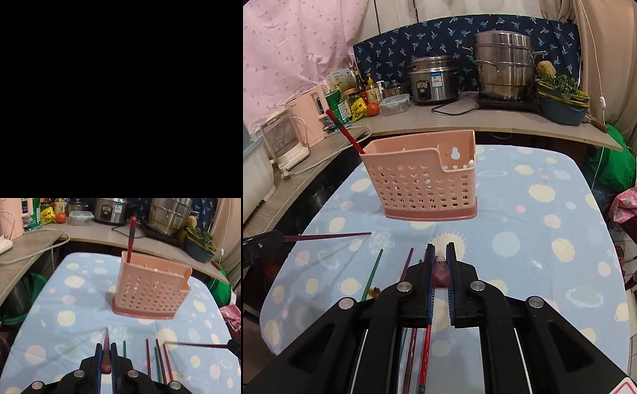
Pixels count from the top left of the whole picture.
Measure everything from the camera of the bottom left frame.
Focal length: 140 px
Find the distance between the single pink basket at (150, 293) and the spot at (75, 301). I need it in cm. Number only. 19
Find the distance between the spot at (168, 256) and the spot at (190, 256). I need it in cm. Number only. 25
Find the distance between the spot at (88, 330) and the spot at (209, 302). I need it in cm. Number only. 51
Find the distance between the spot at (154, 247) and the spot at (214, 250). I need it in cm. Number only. 43
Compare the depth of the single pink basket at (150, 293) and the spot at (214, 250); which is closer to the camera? single pink basket at (150, 293)
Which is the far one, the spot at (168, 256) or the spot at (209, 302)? spot at (168, 256)
